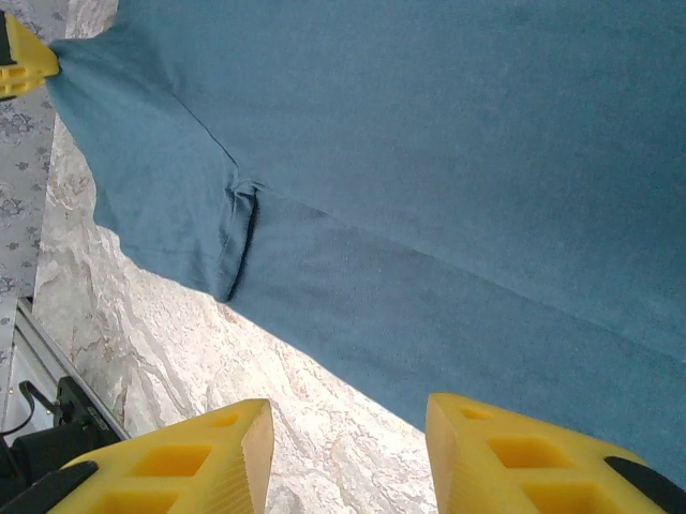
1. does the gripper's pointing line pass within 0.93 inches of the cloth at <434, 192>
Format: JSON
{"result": false}
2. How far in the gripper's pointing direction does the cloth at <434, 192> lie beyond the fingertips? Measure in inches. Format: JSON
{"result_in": 5.0}
